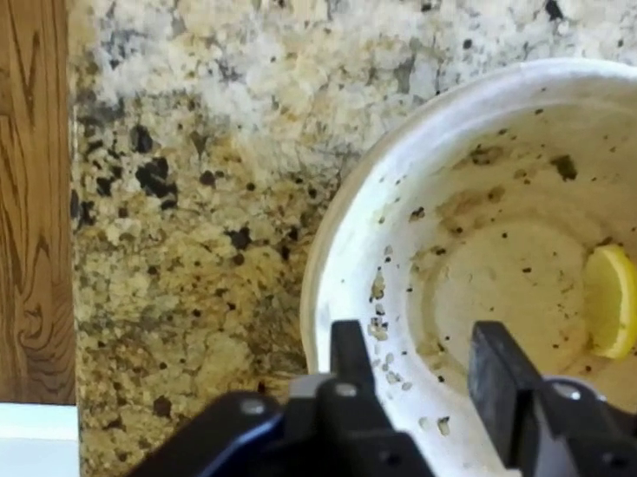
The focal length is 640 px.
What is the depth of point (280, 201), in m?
0.313
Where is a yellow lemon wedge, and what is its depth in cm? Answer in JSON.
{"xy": [612, 283], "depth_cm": 29.6}
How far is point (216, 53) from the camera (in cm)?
30.0
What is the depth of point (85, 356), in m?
0.331
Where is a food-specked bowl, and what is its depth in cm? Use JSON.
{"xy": [574, 154], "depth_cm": 28.6}
